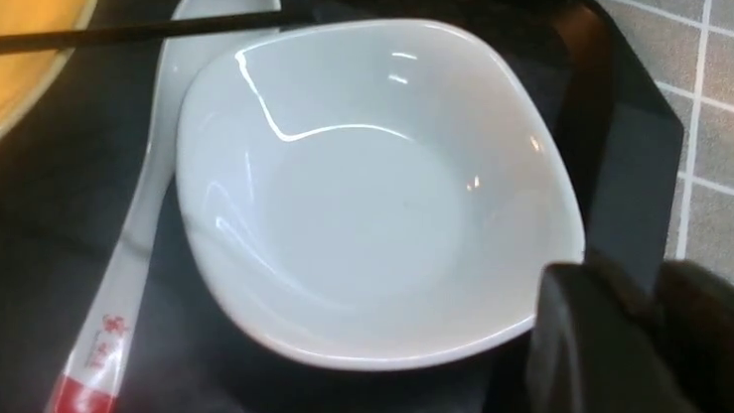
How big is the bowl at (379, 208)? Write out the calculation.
True size ~ 12.5 cm
Opposite edges: (189, 240), (556, 151)
Apparent size = sqrt((556 - 189)**2 + (240 - 151)**2) = 378 px
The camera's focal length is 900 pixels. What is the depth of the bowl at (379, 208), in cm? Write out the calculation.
Depth = focal length * true size / apparent size = 900 * 12.5 / 378 = 29.8 cm
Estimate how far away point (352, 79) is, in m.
0.330
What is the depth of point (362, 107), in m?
0.332
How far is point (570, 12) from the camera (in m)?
0.373
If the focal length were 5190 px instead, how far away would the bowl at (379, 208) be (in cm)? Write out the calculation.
Depth = focal length * true size / apparent size = 5190 * 12.5 / 378 = 171.6 cm
